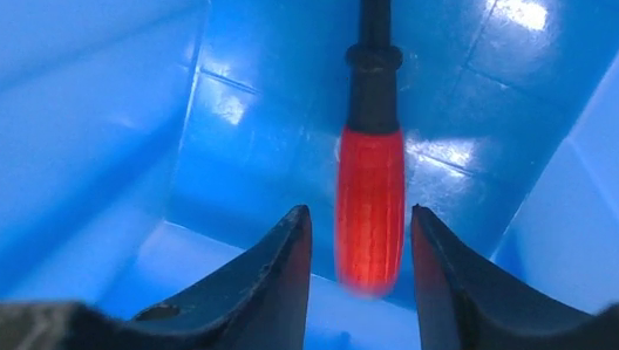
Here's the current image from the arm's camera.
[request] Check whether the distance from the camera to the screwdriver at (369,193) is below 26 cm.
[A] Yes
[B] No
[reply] [A]
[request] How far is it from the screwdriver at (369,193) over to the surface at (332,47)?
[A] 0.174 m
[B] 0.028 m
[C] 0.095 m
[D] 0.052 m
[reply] [D]
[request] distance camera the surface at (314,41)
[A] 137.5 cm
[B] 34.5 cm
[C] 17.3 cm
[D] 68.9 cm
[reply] [C]
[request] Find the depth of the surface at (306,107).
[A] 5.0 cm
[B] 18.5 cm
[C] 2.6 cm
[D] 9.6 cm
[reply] [B]
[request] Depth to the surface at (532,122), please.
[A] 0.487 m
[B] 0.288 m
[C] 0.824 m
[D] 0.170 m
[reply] [D]
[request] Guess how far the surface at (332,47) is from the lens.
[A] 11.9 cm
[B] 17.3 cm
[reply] [B]
